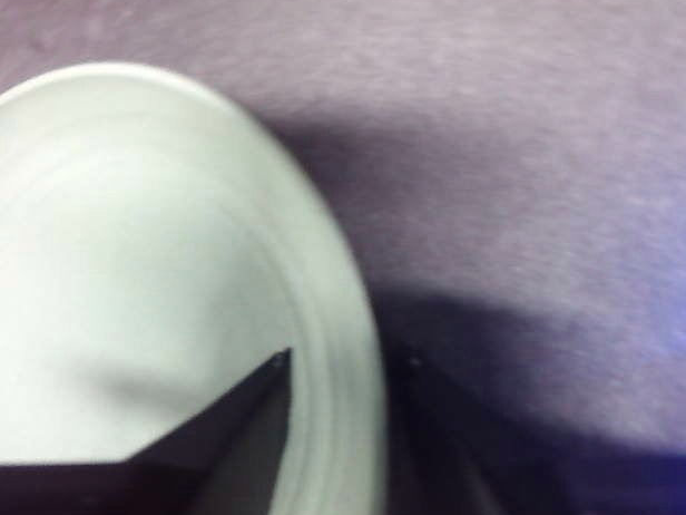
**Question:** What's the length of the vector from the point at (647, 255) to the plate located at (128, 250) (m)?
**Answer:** 0.145 m.

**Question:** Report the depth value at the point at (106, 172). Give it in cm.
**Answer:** 16.4 cm.

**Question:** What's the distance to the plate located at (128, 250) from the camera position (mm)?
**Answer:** 161 mm.

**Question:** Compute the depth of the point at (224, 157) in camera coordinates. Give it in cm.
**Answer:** 14.6 cm.

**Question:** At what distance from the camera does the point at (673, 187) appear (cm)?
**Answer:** 11.5 cm.

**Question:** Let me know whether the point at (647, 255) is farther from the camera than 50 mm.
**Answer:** Yes.

